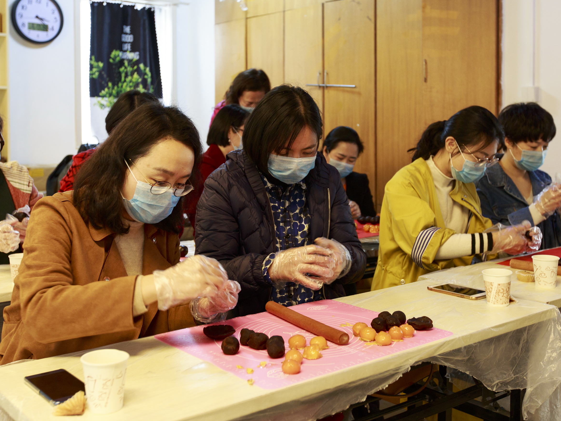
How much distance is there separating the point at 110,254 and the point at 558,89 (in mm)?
3176

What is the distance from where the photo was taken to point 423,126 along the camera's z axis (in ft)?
13.3

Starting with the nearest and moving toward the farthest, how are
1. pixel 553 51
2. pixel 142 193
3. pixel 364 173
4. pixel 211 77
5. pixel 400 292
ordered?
pixel 142 193 → pixel 400 292 → pixel 553 51 → pixel 364 173 → pixel 211 77

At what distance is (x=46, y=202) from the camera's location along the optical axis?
1.36 meters

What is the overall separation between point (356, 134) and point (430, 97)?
0.62 metres

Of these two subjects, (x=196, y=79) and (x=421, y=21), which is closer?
(x=421, y=21)

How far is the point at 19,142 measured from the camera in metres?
5.40

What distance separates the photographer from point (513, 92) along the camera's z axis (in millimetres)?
3784

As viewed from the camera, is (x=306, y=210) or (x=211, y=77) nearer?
(x=306, y=210)

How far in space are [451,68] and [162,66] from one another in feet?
12.0

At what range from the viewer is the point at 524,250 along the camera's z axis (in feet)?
7.63

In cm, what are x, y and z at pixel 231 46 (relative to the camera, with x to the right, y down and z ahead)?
(-48, -159, 559)

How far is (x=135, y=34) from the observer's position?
6.19 meters

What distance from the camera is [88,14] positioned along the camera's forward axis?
587 centimetres

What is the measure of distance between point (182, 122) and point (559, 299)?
4.01 feet

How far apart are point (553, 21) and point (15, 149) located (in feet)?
15.0

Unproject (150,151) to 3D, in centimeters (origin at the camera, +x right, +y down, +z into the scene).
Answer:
(-32, -15, 143)

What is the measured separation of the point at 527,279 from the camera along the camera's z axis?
1.96m

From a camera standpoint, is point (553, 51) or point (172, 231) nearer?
point (172, 231)

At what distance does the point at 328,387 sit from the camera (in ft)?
3.82

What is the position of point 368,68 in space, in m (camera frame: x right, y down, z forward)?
(0.68, -1.09, 4.47)

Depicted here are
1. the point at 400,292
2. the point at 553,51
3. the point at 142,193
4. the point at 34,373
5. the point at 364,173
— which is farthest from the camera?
the point at 364,173

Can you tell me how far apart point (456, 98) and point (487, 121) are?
5.40ft
